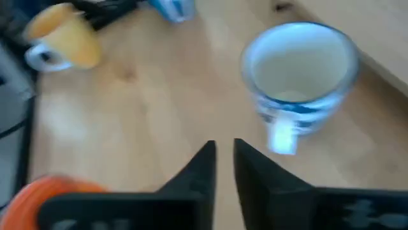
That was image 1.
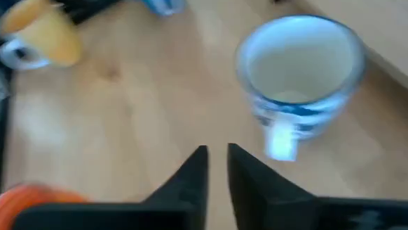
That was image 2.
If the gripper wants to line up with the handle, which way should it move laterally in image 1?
left
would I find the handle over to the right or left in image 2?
left
